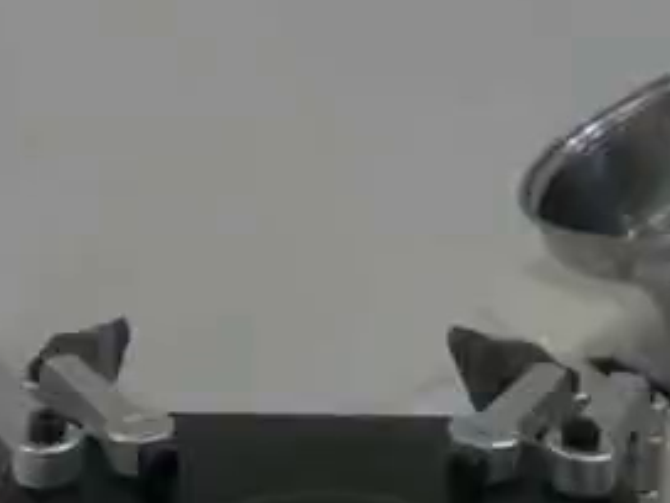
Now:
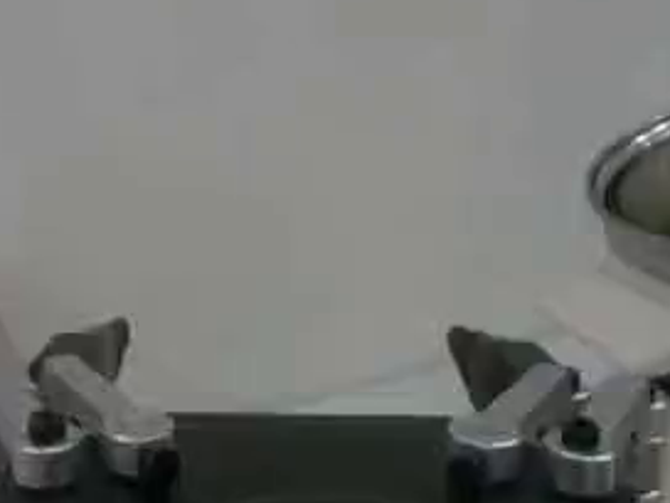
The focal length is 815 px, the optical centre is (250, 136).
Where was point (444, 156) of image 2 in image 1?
[424, 180]
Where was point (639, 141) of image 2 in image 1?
[571, 144]
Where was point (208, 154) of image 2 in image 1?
[198, 208]
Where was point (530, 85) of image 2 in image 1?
[496, 100]
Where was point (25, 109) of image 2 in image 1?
[20, 189]
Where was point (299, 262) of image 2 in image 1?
[300, 301]
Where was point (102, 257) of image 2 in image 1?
[111, 322]
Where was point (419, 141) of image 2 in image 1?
[398, 169]
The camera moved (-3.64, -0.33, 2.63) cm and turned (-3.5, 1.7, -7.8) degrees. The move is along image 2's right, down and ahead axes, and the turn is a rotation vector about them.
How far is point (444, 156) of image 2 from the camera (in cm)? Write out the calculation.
Same point in image 1: (424, 180)
Lens distortion: small
Corrected for the turn = (424, 180) rotated by (3.5, -1.7, 7.8) degrees = (394, 152)
Disparity in x = 394 - 444 = -50 px
Pixels from centre = 394 - 250 = 144 px
Depth = (focal length * move right - pixels from centre * move ahead) / disparity = (815 * (-3.64) - 144 * 2.63) / (-50) = (-2966.6 - 378.72) / (-50) = -3345.32 / (-50) = 66.9 cm
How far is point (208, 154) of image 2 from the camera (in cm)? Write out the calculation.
Same point in image 1: (198, 208)
Lens distortion: small
Corrected for the turn = (198, 208) rotated by (3.5, -1.7, 7.8) degrees = (168, 149)
Disparity in x = 168 - 208 = -40 px
Pixels from centre = 168 - 250 = -82 px
Depth = (focal length * move right - pixels from centre * move ahead) / disparity = (815 * (-3.64) - (-82) * 2.63) / (-40) = (-2966.6 - (-215.66)) / (-40) = -2750.94 / (-40) = 68.8 cm
